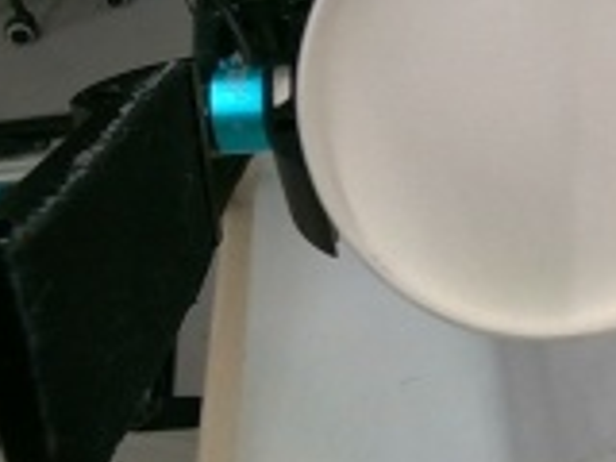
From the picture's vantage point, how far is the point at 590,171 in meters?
0.100

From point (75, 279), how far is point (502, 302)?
0.051 m

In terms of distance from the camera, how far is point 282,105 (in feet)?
0.466

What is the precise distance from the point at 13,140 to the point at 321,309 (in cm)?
153.4

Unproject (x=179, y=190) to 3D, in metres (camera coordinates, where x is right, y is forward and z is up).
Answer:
(-0.014, 0.097, 0.005)

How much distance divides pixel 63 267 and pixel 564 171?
59mm

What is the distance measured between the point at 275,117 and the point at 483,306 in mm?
54

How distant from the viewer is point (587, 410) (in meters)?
0.277

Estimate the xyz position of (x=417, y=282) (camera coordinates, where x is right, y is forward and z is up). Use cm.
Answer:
(1.4, 10.6, -0.6)

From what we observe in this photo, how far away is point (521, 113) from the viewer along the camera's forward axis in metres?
0.102

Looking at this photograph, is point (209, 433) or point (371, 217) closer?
point (371, 217)

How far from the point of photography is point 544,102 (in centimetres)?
10.1

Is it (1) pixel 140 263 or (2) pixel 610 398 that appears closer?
(1) pixel 140 263

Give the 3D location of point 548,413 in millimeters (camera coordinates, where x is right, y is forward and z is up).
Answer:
(82, 280, -62)

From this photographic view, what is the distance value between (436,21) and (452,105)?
0.011 meters

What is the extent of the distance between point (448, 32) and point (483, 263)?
0.029 meters

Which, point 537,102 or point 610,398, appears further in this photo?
point 610,398

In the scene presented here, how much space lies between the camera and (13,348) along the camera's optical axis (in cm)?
7.3

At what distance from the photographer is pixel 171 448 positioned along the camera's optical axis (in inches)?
17.97

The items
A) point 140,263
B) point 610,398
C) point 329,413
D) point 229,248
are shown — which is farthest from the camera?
point 229,248

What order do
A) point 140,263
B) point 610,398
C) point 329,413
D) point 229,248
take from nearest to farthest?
1. point 140,263
2. point 610,398
3. point 329,413
4. point 229,248

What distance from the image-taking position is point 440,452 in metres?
0.281

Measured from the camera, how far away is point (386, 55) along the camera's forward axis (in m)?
0.104
